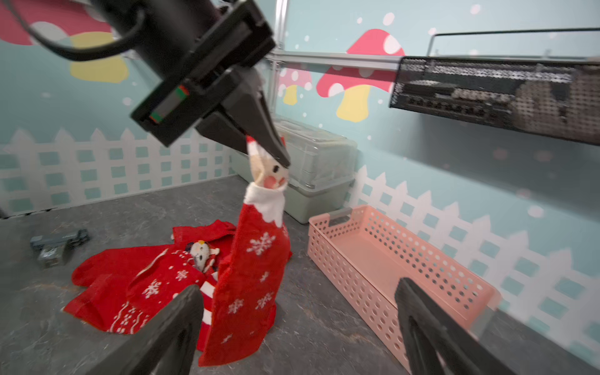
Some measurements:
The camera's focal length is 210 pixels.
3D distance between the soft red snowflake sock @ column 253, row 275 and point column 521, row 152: 22.7 inches.
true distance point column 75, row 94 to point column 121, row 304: 18.5 inches.
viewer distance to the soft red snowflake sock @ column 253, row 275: 6.5 inches.
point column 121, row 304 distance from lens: 12.3 inches.
